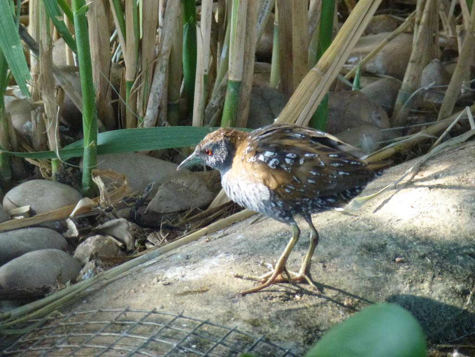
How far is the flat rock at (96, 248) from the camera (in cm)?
353.0
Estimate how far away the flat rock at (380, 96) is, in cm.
380.0
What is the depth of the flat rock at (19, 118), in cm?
376.0
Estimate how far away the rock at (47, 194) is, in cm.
361.0
